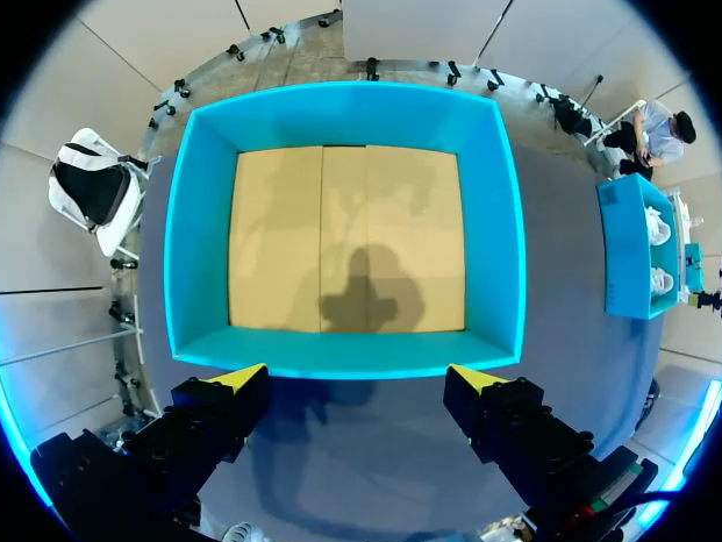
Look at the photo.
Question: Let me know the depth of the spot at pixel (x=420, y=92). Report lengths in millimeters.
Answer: I'd say 214 mm.

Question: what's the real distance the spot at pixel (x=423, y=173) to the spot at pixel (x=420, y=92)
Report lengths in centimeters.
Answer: It's about 14.1 cm.

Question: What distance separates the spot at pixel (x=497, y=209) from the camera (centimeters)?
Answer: Somewhere near 24.8 cm.

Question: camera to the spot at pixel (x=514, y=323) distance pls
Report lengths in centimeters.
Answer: The camera is 21.2 cm from the spot at pixel (x=514, y=323).

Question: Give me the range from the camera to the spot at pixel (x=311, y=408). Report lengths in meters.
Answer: I'd estimate 0.340 m.

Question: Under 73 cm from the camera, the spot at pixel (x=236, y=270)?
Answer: Yes.

